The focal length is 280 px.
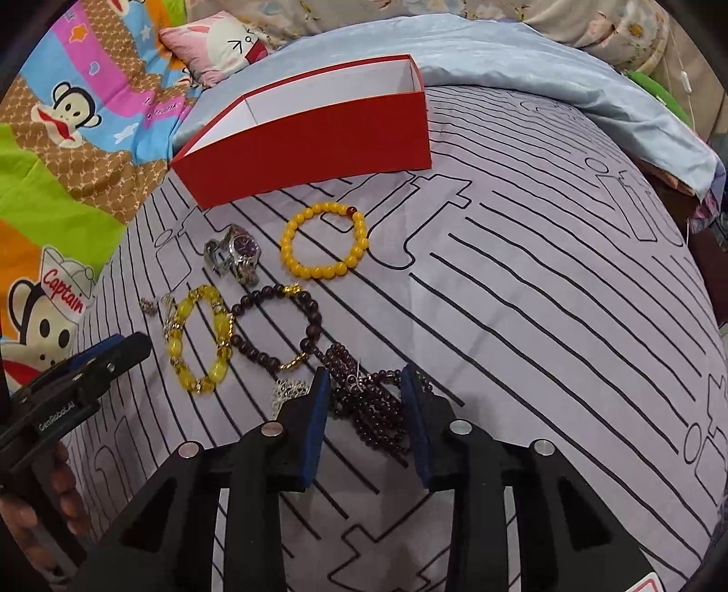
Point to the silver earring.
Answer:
(288, 390)

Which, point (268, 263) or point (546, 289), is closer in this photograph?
point (546, 289)

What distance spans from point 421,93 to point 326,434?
20.6cm

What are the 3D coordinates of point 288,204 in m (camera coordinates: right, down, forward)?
(-0.061, -0.081, 0.209)

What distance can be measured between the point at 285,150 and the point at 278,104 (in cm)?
19.2

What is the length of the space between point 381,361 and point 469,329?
4.6cm

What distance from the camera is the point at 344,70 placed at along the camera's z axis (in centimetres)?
25.1

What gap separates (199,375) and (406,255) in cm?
14.8

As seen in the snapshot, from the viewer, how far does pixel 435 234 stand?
16.5 cm

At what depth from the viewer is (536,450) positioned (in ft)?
0.198

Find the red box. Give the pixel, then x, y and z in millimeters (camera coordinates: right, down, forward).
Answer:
(310, 137), at (-40, -123, 176)

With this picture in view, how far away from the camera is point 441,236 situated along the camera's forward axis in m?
0.164

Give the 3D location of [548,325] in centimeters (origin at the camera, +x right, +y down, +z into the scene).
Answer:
(9.4, 1.0, 12.2)

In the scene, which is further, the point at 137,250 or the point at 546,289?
the point at 137,250

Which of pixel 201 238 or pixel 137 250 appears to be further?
pixel 137 250

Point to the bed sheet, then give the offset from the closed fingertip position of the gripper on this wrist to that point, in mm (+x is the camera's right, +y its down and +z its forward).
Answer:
(523, 296), offset (83, -42, 4)

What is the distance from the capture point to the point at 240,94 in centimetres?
38.5

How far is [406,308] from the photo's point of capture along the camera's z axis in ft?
0.479

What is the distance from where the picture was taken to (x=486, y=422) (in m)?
0.110

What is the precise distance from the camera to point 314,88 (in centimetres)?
27.4
